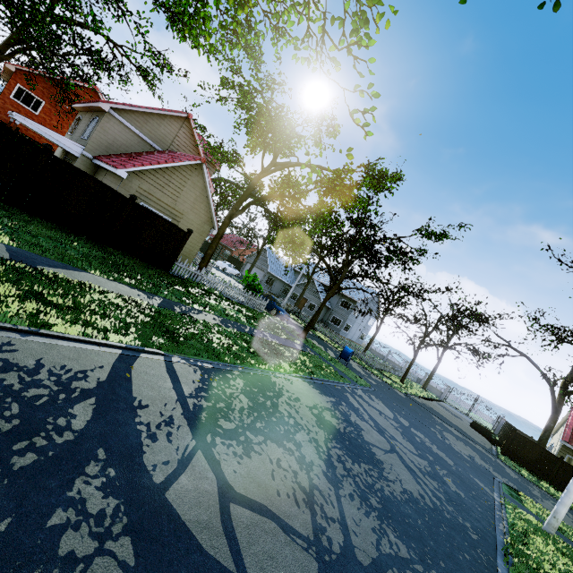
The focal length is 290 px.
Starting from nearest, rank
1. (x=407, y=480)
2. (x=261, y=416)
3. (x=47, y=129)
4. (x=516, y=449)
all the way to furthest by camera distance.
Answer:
(x=261, y=416) → (x=407, y=480) → (x=47, y=129) → (x=516, y=449)

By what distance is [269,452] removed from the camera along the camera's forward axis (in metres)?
5.17

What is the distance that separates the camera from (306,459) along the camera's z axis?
5.66 meters

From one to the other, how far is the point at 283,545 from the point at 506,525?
8872 millimetres

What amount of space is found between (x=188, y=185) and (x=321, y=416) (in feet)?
49.8

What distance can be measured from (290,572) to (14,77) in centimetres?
3853

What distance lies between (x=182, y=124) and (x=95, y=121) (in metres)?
5.51

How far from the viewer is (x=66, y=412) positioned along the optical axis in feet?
11.7

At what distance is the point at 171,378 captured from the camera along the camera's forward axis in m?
5.73

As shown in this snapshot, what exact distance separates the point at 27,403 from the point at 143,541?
2110 mm

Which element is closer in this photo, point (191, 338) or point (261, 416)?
point (261, 416)

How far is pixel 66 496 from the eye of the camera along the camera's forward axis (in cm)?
268

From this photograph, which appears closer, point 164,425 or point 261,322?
point 164,425

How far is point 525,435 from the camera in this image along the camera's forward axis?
37.4 metres

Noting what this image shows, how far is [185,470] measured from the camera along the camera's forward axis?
3740 millimetres

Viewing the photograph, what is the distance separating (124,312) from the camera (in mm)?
7168

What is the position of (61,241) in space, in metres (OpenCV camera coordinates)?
(-7.34, -1.47, 9.34)

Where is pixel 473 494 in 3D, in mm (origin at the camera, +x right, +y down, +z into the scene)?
(6139, 6846, 9422)

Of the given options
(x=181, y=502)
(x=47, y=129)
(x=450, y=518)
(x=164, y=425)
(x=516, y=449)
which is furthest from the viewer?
(x=516, y=449)

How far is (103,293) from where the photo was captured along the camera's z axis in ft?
24.4

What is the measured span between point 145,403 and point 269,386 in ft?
14.2

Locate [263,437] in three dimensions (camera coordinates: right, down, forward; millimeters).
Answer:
(-443, 2927, 5559)

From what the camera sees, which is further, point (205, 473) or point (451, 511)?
point (451, 511)
